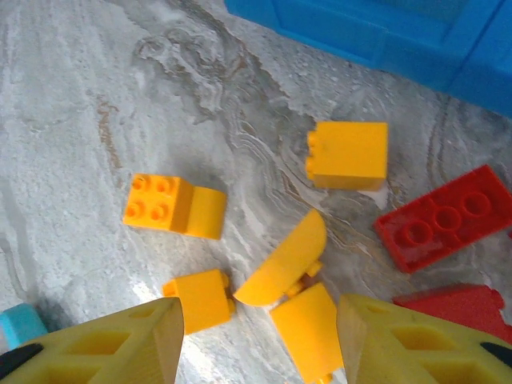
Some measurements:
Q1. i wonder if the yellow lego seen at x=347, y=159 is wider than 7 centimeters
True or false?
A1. false

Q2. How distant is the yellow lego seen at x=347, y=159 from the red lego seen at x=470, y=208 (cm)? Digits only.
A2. 6.9

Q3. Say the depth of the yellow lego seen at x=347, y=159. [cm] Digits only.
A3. 16.6

